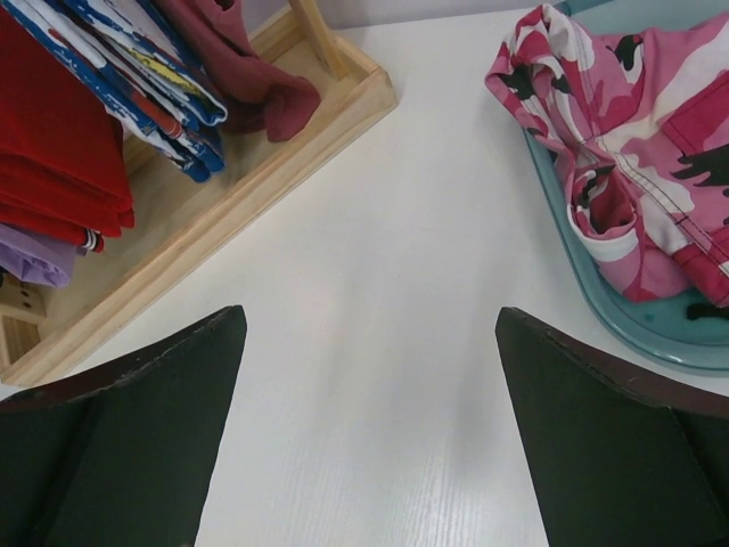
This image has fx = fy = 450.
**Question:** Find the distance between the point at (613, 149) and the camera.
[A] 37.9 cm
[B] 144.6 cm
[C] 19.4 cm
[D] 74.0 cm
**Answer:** [A]

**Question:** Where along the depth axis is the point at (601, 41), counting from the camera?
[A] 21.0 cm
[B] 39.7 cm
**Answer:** [B]

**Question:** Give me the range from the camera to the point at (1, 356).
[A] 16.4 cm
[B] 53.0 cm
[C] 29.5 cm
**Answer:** [B]

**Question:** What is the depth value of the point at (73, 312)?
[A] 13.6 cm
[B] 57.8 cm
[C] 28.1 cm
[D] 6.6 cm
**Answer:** [B]

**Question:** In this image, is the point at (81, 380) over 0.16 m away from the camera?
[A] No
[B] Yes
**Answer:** [A]

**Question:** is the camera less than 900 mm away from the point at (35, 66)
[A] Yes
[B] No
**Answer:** [A]

